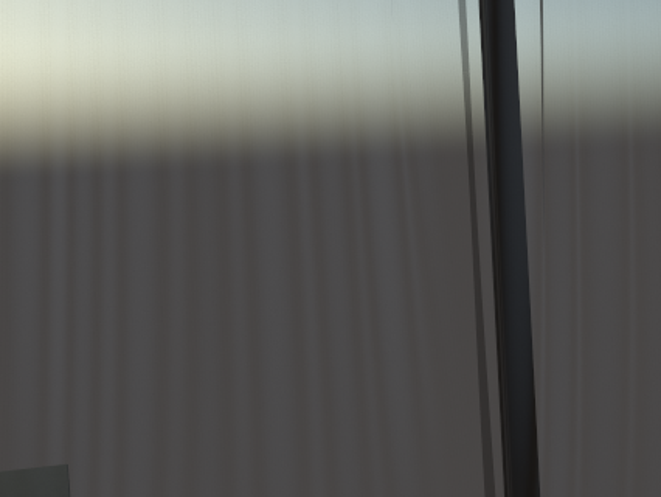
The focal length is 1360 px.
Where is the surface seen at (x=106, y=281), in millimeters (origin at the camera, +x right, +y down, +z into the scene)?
(-456, 65, 2905)

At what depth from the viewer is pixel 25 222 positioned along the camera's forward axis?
285 centimetres

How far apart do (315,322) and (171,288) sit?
1.11 feet

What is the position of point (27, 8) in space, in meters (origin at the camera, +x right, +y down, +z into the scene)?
(-0.61, -0.49, 2.82)

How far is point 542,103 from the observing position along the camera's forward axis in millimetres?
3120

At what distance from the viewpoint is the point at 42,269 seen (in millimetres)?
2822

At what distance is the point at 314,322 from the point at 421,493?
457mm

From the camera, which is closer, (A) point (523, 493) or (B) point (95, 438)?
(B) point (95, 438)

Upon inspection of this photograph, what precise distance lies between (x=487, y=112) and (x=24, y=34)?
1.04m

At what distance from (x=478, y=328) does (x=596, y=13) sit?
811 mm

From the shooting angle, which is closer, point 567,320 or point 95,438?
point 95,438

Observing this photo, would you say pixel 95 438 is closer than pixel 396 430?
Yes

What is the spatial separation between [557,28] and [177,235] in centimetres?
102

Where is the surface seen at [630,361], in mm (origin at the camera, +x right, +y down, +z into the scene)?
(721, 272, 3252)

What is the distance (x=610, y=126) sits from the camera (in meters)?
3.21

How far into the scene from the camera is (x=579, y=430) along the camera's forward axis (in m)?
3.25

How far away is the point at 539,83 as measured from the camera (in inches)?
122

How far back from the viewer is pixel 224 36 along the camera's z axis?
2.95 metres

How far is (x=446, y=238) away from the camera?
312 centimetres

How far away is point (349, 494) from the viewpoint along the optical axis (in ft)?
10.1

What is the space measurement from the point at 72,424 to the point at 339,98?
2.89 ft
